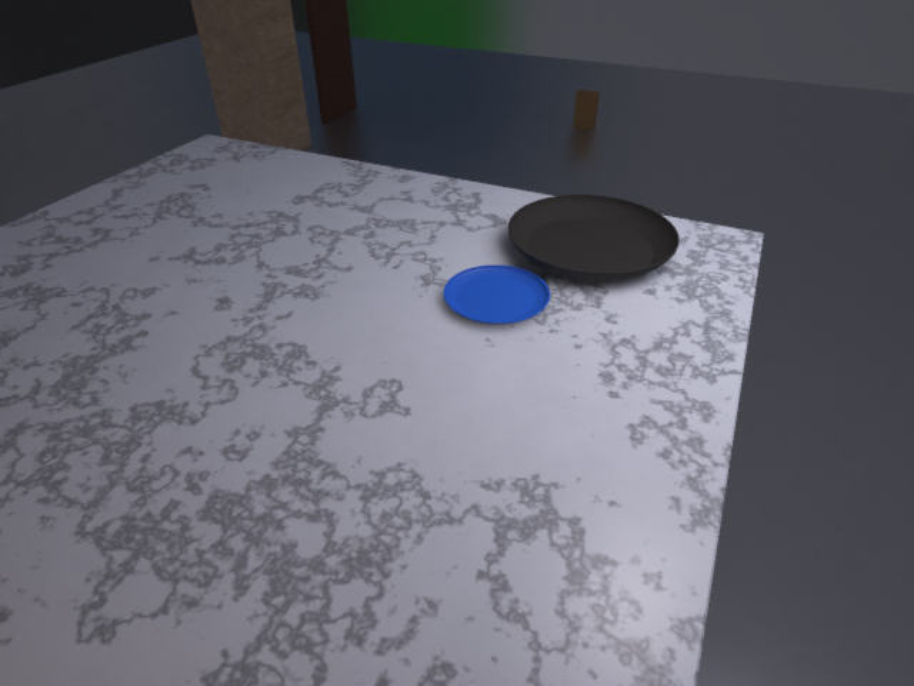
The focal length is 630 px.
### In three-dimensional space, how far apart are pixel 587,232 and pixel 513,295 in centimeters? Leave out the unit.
21

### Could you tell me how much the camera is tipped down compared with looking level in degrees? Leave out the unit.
37

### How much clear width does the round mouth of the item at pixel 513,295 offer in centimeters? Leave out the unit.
13

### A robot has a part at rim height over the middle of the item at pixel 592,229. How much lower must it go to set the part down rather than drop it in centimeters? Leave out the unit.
3

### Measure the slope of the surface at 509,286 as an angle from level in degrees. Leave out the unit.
0

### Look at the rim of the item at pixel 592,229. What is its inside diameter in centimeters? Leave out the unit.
23

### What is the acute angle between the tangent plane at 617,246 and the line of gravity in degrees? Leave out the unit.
90

